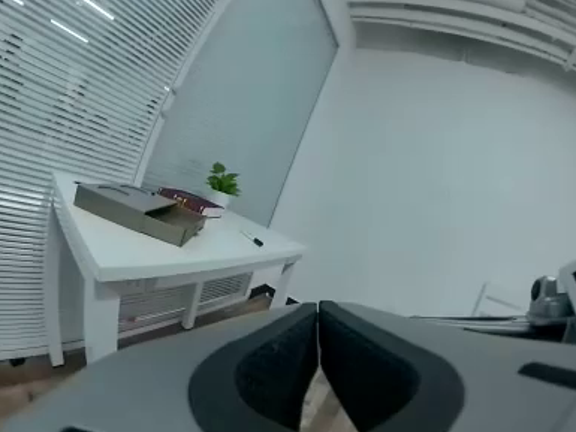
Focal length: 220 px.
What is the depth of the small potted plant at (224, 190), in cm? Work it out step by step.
Actual size ≈ 20.2 cm
Opposite edges: (221, 162), (226, 207)
Apparent size = √((226 - 221)² + (207 - 162)²) = 45 px
Distance = focal length × actual size / apparent size = 220 × 20.2 / 45 = 98.8 cm
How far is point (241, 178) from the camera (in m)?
1.333
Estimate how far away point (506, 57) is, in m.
1.624
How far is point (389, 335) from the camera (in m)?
0.072
